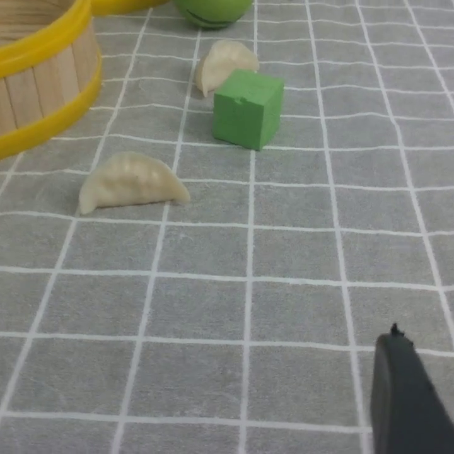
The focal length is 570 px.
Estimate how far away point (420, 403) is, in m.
0.088
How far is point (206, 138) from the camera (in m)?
0.379
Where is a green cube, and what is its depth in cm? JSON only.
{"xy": [248, 98], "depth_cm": 35.0}
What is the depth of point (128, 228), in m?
0.311
